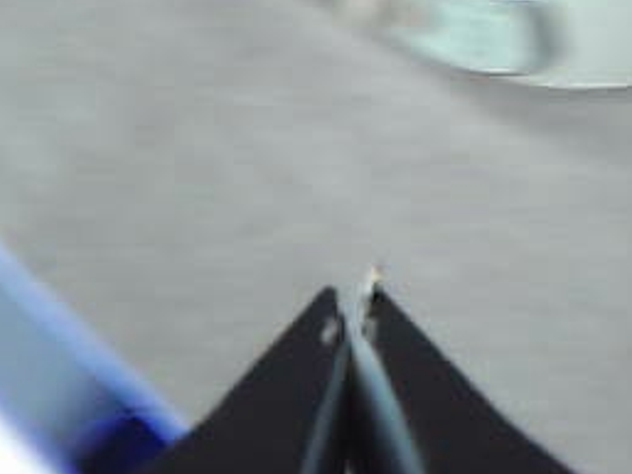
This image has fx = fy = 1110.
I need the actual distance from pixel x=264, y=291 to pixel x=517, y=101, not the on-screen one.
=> ~132 millimetres
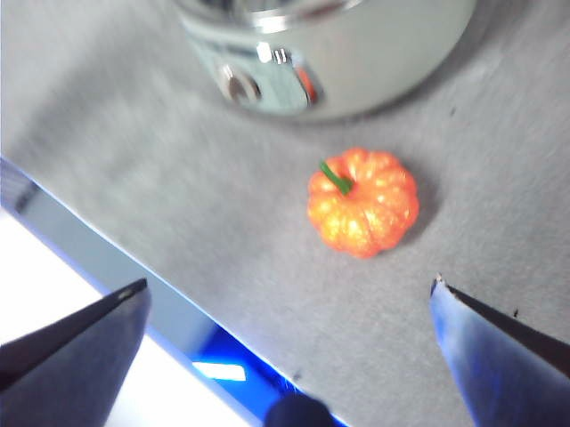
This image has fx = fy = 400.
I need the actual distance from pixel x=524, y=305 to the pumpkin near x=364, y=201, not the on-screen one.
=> ~129 millimetres
